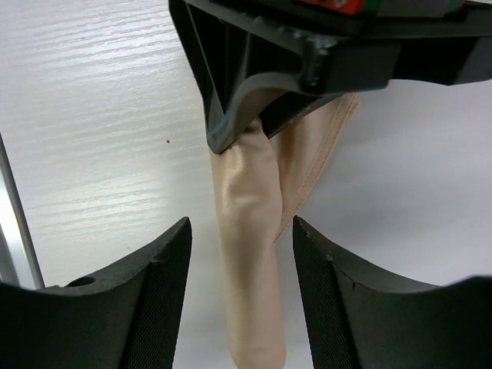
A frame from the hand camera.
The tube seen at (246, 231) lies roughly 14 millimetres from the fingertips.
